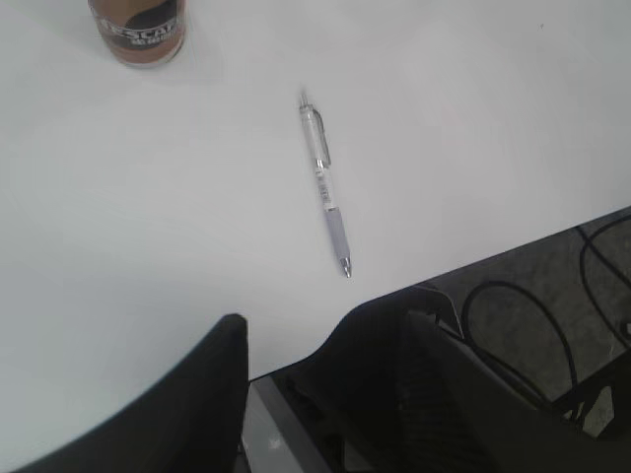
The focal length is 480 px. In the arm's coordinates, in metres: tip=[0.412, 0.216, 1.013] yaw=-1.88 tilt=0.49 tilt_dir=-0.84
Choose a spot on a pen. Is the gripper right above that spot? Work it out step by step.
Pen: at (325, 190)
Going straight down, the gripper lands at: (233, 279)
Offset right in the image ≈ 0.069 m
Offset up in the image ≈ 0.068 m
Image right, in the arm's axes = (cos(yaw), sin(yaw)) = (cos(-1.88), sin(-1.88)) = (-0.304, -0.953)
Image up, in the arm's axes = (-sin(yaw), cos(yaw)) = (0.953, -0.304)
Move = offset right × image right + offset up × image up = 0.069 × (-0.304, -0.953) + 0.068 × (0.953, -0.304) = (0.044, -0.086) m
Goal = tip + move = (0.412, 0.216) + (0.044, -0.086) = (0.456, 0.130) m
Distance to move = √(0.044² + (-0.086)²) = 0.097 m
Lined up (within 0.02 m)? 0.097 ≥ 0.02, so no
